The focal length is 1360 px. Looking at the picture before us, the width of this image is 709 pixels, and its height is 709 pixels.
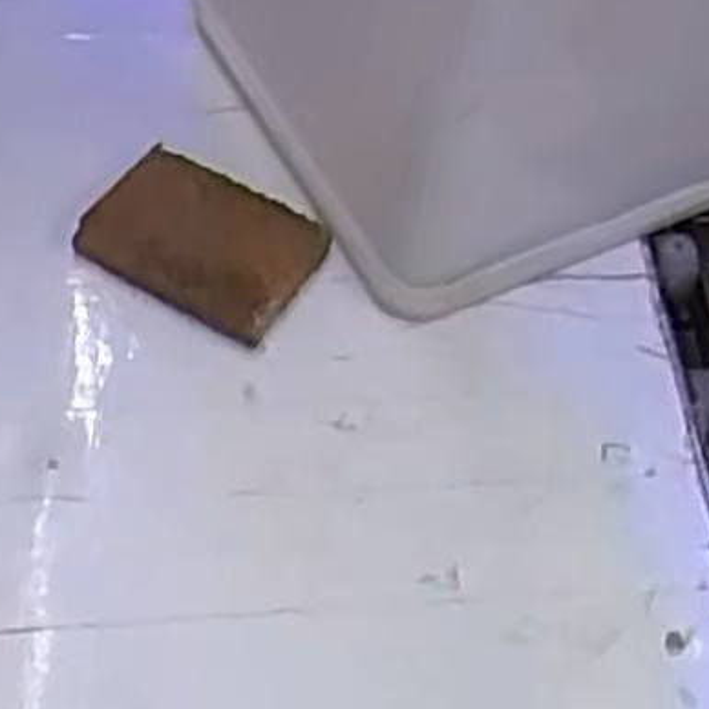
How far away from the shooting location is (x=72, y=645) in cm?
37.0

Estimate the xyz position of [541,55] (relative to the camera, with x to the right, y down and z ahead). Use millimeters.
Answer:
(49, -79, 359)

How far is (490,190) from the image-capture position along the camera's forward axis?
1.344ft

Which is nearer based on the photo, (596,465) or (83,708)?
(83,708)

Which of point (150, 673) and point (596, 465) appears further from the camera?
point (596, 465)

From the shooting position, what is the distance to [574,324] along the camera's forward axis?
0.444 metres

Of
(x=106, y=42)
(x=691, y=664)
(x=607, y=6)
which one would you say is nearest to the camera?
(x=607, y=6)

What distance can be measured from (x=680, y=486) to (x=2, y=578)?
0.201 m

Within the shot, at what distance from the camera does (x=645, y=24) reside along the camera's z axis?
37.1 cm

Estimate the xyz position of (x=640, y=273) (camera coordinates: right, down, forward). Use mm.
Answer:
(95, -27, 460)

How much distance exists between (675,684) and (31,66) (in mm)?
300

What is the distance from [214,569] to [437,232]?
0.391 ft

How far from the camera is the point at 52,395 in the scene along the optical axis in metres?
0.407

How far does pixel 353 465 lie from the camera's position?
409 millimetres

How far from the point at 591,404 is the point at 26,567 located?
17.7 centimetres

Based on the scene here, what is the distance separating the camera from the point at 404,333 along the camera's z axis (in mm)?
436

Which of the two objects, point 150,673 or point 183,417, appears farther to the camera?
point 183,417

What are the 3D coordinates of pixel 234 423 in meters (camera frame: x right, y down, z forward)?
(-0.036, 0.020, 0.409)

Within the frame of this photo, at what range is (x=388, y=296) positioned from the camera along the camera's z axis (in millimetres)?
432

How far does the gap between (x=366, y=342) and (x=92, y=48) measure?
0.528ft

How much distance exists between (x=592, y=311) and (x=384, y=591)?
121 millimetres

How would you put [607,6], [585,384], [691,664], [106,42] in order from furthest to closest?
1. [106,42]
2. [585,384]
3. [691,664]
4. [607,6]

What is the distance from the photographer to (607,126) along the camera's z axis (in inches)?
16.04
